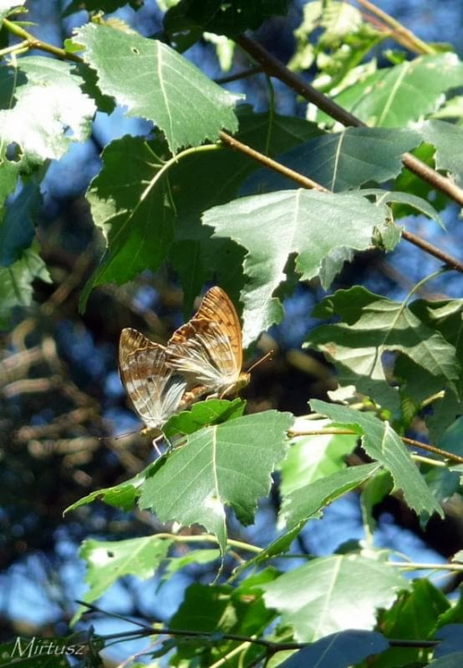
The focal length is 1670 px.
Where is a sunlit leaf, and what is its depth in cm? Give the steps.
Location: (286, 238)
Edge pixels: (244, 267), (362, 197)
Size in the image = sqrt((362 - 244)**2 + (267 - 197)**2) = 137 px
True size ~ 4.5 cm
Depth = focal length * true size / size in the image = 1670 * 4.5 / 137 = 54.9 cm
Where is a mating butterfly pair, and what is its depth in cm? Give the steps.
Location: (183, 361)
Edge pixels: (131, 398), (239, 324)
Size in the image = sqrt((239 - 131)**2 + (398 - 324)**2) = 131 px
True size ~ 4.5 cm
Depth = focal length * true size / size in the image = 1670 * 4.5 / 131 = 57.4 cm
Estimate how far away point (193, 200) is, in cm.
64.3
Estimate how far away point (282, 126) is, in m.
0.669
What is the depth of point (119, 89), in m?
0.561
